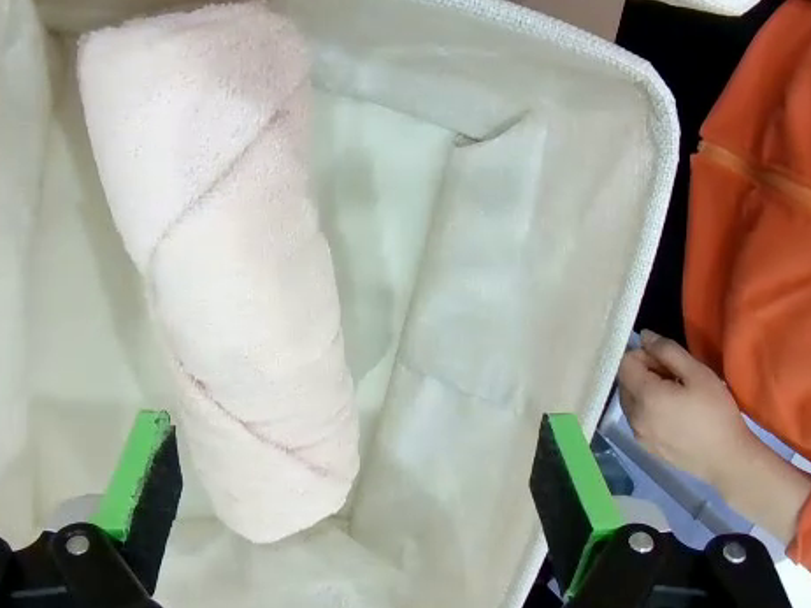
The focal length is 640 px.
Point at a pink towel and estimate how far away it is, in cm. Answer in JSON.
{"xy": [218, 278], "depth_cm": 19.5}
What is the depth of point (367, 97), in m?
0.264
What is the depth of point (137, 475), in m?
0.111
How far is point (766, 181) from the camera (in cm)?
40.2
